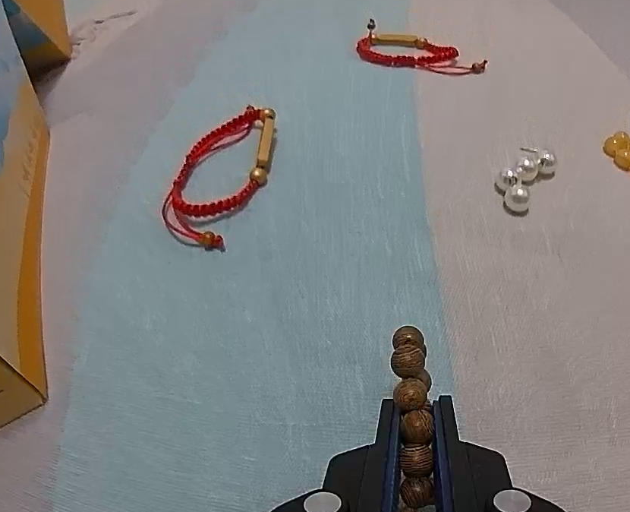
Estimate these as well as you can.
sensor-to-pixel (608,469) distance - 4 inches.
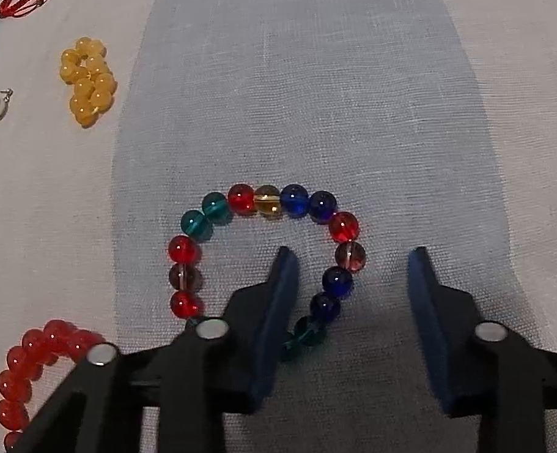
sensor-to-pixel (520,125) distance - 5 inches.
